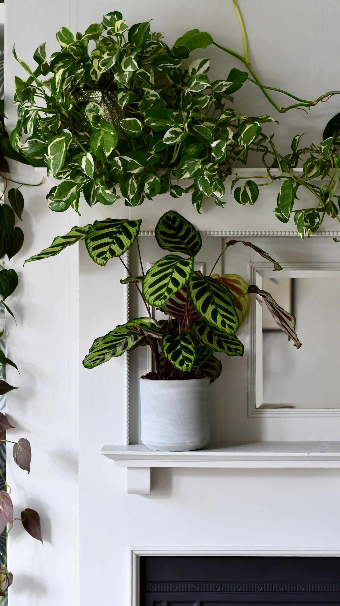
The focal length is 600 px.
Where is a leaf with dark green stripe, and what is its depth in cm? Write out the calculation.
Location: (62, 243)
Edges: (25, 262), (91, 225)
Size in the image = sqrt((91 - 25)^2 + (262 - 225)^2) = 76 px
True size ≈ 15.4 cm
Depth = focal length * true size / size in the image = 600 * 15.4 / 76 = 121.6 cm
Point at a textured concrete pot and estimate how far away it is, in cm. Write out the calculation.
Location: (175, 414)
Edges: (173, 380), (177, 450)
Size in the image = sqrt((177 - 173)^2 + (450 - 380)^2) = 70 px
True size ≈ 14.1 cm
Depth = focal length * true size / size in the image = 600 * 14.1 / 70 = 120.9 cm
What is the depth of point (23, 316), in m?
1.410
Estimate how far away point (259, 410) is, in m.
1.345
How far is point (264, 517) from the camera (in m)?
1.312
